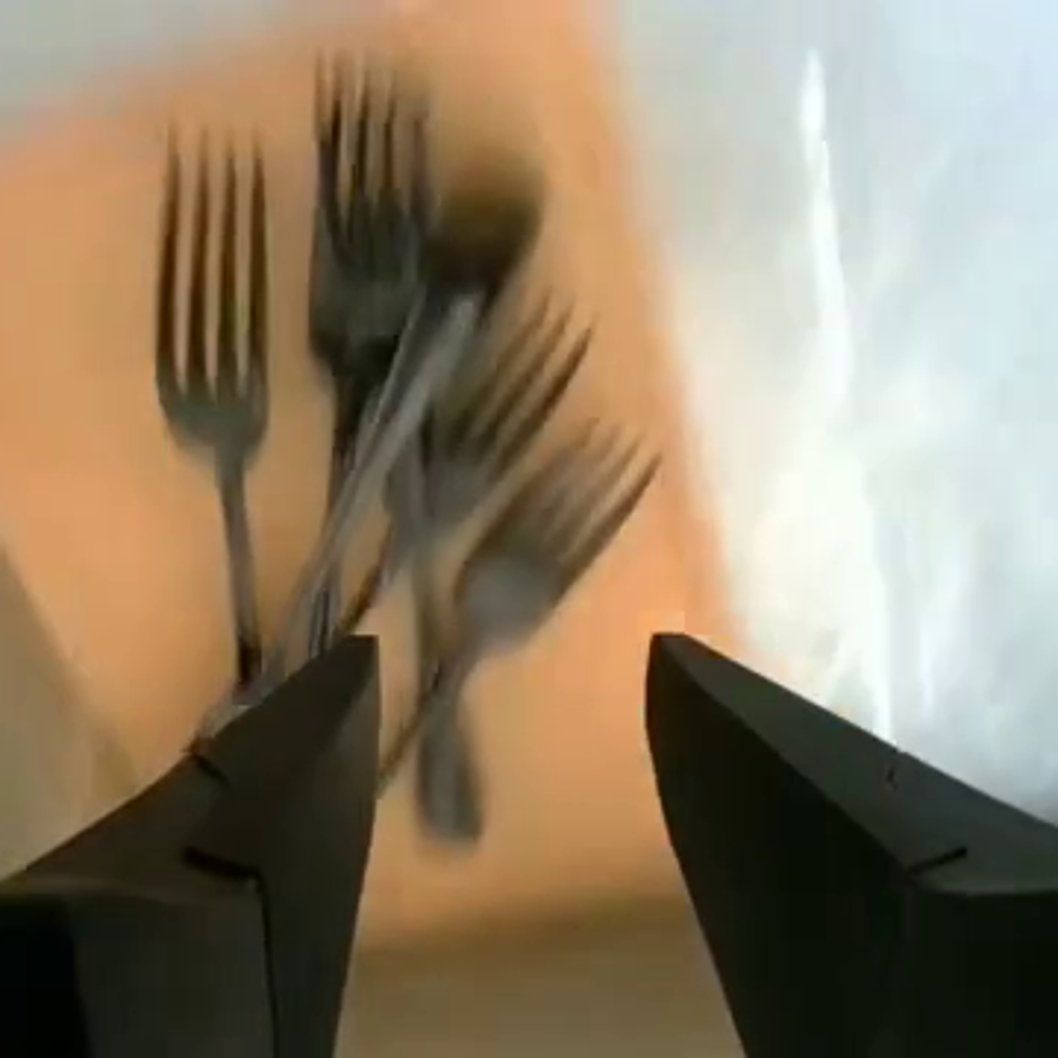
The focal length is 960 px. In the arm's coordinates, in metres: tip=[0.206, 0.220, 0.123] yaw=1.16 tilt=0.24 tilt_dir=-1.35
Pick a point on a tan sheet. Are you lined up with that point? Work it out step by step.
Tan sheet: pixel (69, 442)
Going straight down, the gripper lands at: (598, 348)
Offset right in the image ≈ -0.130 m
Offset up in the image ≈ -0.028 m
Image right, in the arm's axes = (cos(yaw), sin(yaw)) = (cos(1.16), sin(1.16)) = (0.399, 0.917)
Image up, in the arm's axes = (-sin(yaw), cos(yaw)) = (-0.917, 0.399)
Move = offset right × image right + offset up × image up = -0.130 × (0.399, 0.917) + (-0.028) × (-0.917, 0.399) = (-0.026, -0.130) m
New position = tip + move = (0.206, 0.220) + (-0.026, -0.130) = (0.180, 0.090) m
Length of the move = √((-0.026)² + (-0.130)²) = 0.133 m
Lined up (within 0.02 m)? 0.133 ≥ 0.02, so no
